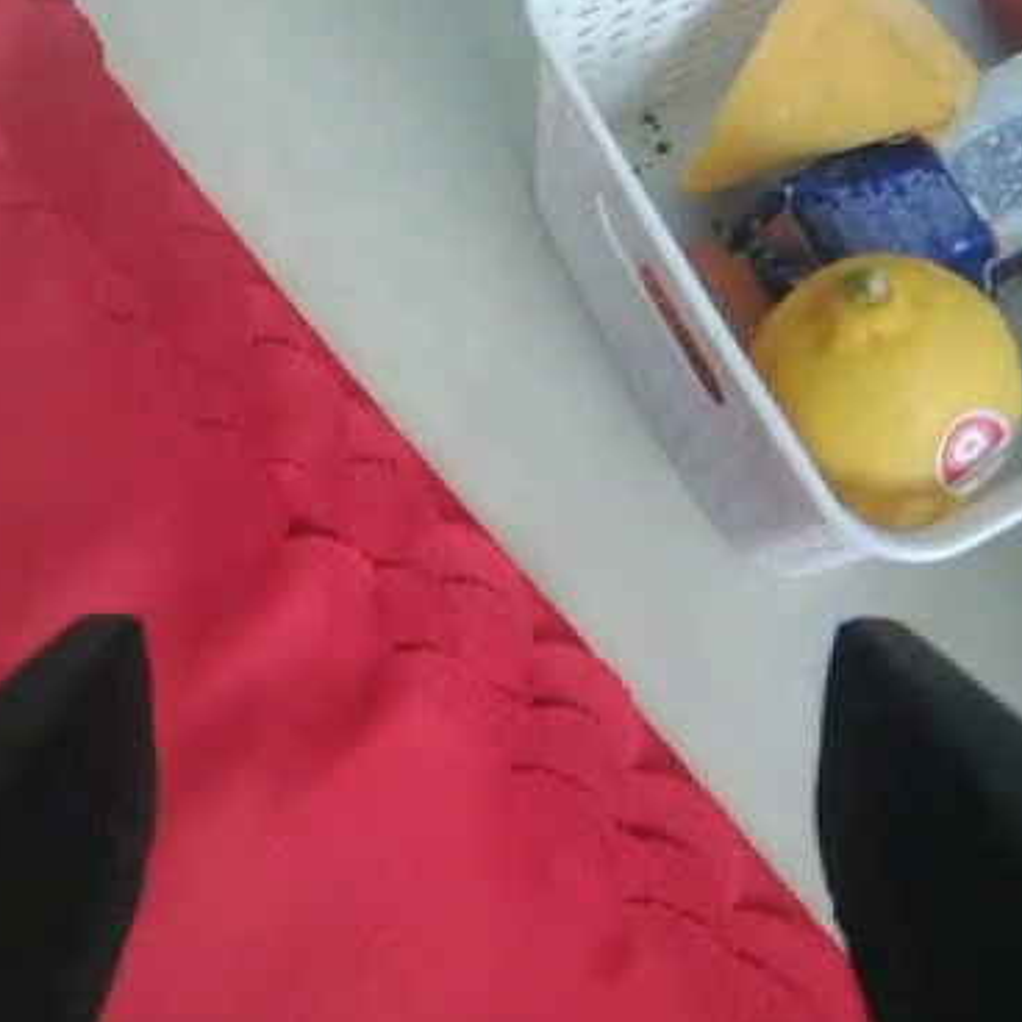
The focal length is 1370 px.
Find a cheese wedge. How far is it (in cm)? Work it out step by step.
Location: (851, 70)
Edges: (753, 52), (906, 132)
Span in pixels = √((906 - 753)² + (132 - 52)²) = 173 px
True span ≈ 3.9 cm
Depth = focal length · true span / span in pixels = 1370 · 3.9 / 173 = 30.9 cm
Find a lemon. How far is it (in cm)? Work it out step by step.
Location: (887, 356)
Edges: (832, 267), (973, 490)
Span in pixels = √((973 - 832)² + (490 - 267)²) = 264 px
True span ≈ 4.9 cm
Depth = focal length · true span / span in pixels = 1370 · 4.9 / 264 = 25.4 cm
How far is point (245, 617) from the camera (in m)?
0.313
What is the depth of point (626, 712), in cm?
30.2
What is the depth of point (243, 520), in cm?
31.9
